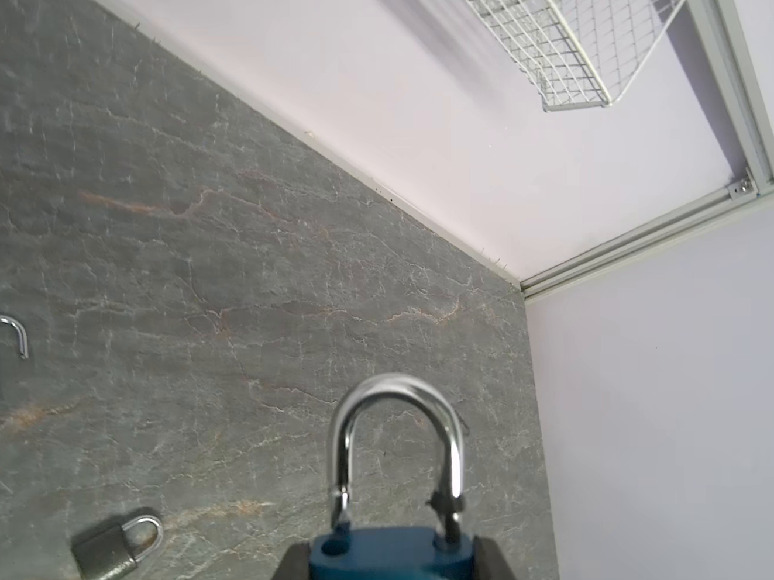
Say the grey padlock at pixel x=105, y=557 is blown rightward. Does it drift toward the edge or the middle of the image?
Answer: The middle.
From the camera's angle, does the grey padlock at pixel x=105, y=557 head right if it's pushed away from the blue metal padlock at pixel x=389, y=576?
Answer: No.
A graduated filter darkens the photo progressively toward its bottom edge. Which of the grey padlock at pixel x=105, y=557 or the silver shackle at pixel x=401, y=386 gets darkened more?
Answer: The grey padlock.
For which would a laser rangefinder at the camera measure a shorter light flight time: the blue metal padlock at pixel x=389, y=576 or the grey padlock at pixel x=105, y=557?
Answer: The blue metal padlock.
